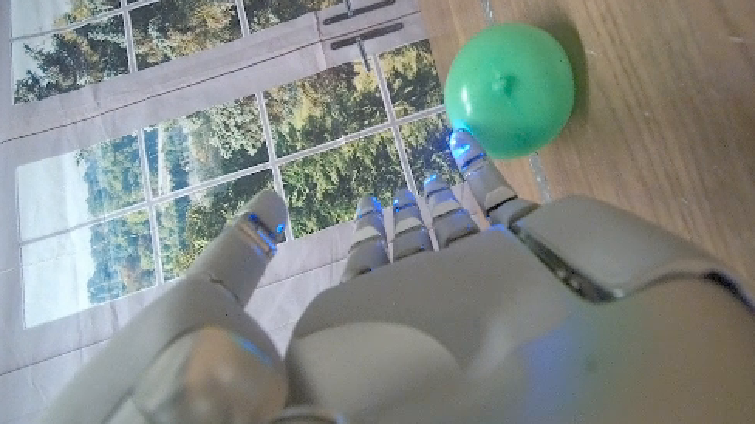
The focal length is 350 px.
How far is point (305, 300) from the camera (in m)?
0.50
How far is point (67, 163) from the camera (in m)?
0.55
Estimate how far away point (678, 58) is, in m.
0.12
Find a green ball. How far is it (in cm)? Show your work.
Location: (509, 78)
Edges: (461, 49), (561, 127)
Span in pixels = √((561 - 461)² + (127 - 49)²) = 127 px
Real span ≈ 6.5 cm
Depth = focal length × real span / span in pixels = 350 × 6.5 / 127 = 17.9 cm
